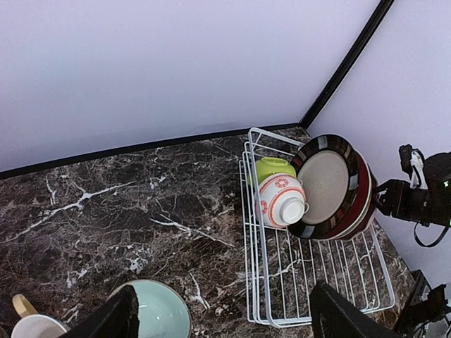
fingertips to the plate located at (325, 163) (millimeters) ... 445
the rack located at (285, 265) lateral side vs the fingertips ... right
forward distance from the fingertips along the gripper's pointing direction to the rack located at (285, 265) (millimeters) ... 282
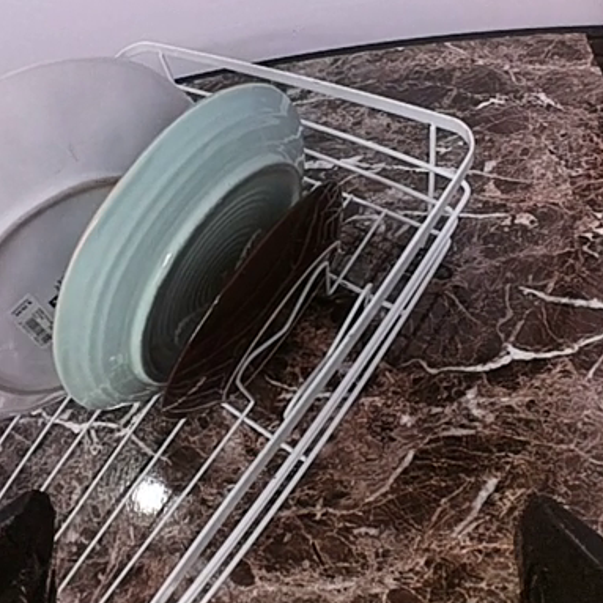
fingertips to the rack located at (164, 501) (millimeters) ... 274
